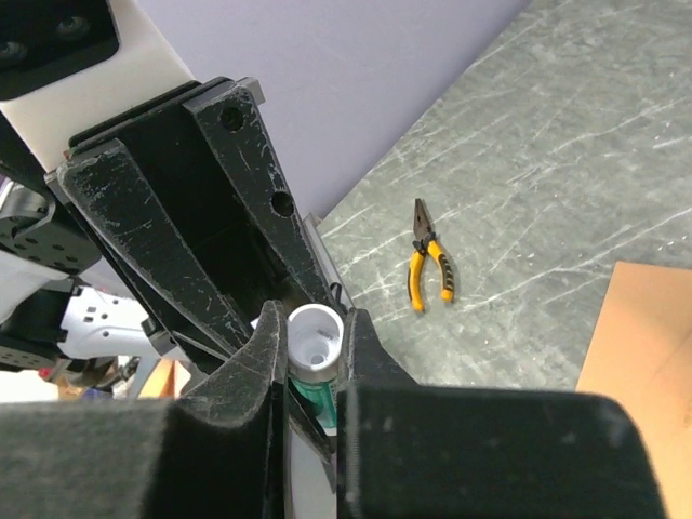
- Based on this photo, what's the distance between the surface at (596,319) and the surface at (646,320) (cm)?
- About 4.0 centimeters
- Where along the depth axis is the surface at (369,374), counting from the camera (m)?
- About 0.088 meters
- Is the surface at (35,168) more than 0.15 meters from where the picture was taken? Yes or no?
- Yes
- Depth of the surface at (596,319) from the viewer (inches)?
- About 16.7 inches
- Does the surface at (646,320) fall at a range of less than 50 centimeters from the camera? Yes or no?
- Yes
